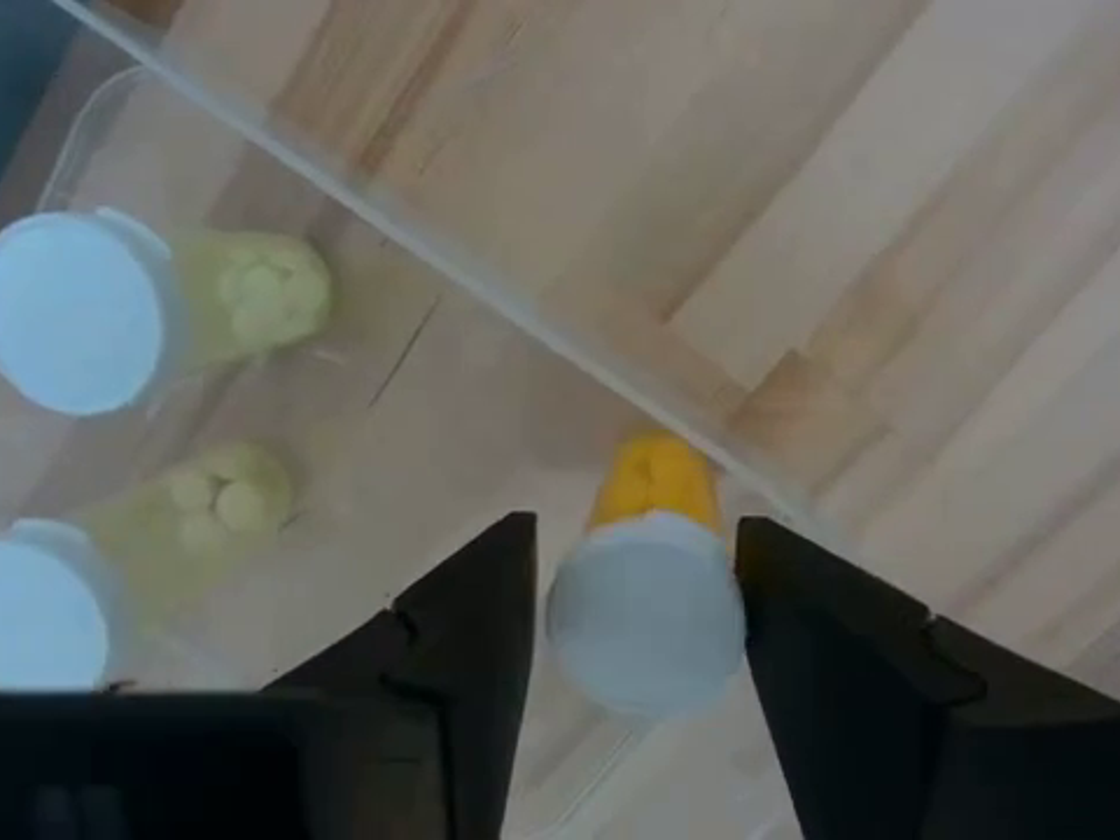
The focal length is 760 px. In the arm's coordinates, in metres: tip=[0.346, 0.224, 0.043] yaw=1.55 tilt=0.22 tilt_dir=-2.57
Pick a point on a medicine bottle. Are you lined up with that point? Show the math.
Medicine bottle: at (645, 593)
Where the gripper would land: (651, 559)
Error right in the image ≈ 0.000 m
Error up in the image ≈ 0.003 m
Image right, in the arm's axes = (cos(yaw), sin(yaw)) = (cos(1.55), sin(1.55)) = (0.021, 1.000)
Image up, in the arm's axes = (-sin(yaw), cos(yaw)) = (-1.000, 0.021)
Move = error right × image right + error up × image up = 0.000 × (0.021, 1.000) + 0.003 × (-1.000, 0.021) = (-0.003, 0.000) m
Target = tip + move = (0.346, 0.224) + (-0.003, 0.000) = (0.343, 0.224) m
Distance to move = √((-0.003)² + 0.000²) = 0.003 m
Lined up (within 0.02 m)? 0.003 < 0.02, so yes
